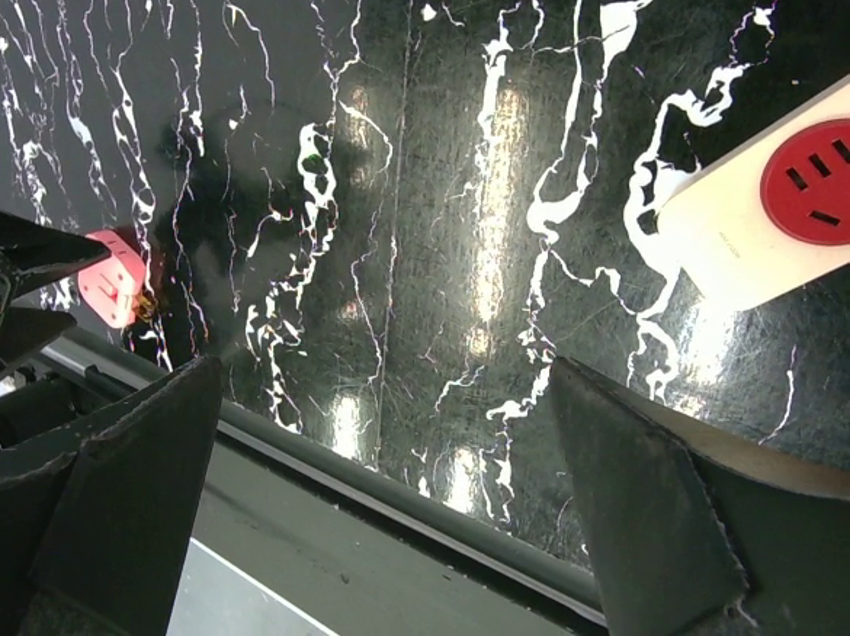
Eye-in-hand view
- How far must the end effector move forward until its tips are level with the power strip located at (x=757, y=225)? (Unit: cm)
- 5.0 cm
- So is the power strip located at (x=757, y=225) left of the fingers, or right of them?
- Right
